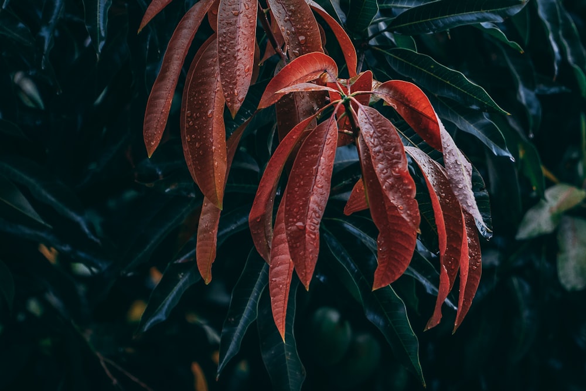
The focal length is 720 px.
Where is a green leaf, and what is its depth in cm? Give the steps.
Pixel: (381, 308)
Edges: (325, 229), (425, 383)
Size in the image = √((425 - 325)² + (383 - 229)²) = 184 px
Physical size ≈ 20.0 cm
Distance = focal length · physical size / size in the image = 720 · 20.0 / 184 = 78.3 cm
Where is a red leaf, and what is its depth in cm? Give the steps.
Pixel: (443, 225)
Edges: (421, 150), (438, 322)
Size in the image = √((438 - 421)² + (322 - 150)²) = 173 px
Physical size ≈ 14.3 cm
Distance = focal length · physical size / size in the image = 720 · 14.3 / 173 = 59.5 cm
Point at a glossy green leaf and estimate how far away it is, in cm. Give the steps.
Pixel: (242, 306)
Edges: (218, 374), (259, 257)
Size in the image = √((259 - 218)² + (374 - 257)²) = 124 px
Physical size ≈ 14.2 cm
Distance = focal length · physical size / size in the image = 720 · 14.2 / 124 = 82.5 cm
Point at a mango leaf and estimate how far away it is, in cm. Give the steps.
Pixel: (204, 123)
Edges: (205, 41), (211, 202)
Size in the image = √((211 - 205)² + (202 - 41)²) = 161 px
Physical size ≈ 13.7 cm
Distance = focal length · physical size / size in the image = 720 · 13.7 / 161 = 61.3 cm
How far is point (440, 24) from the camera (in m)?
0.787
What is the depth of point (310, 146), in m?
0.578
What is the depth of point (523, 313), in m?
1.107
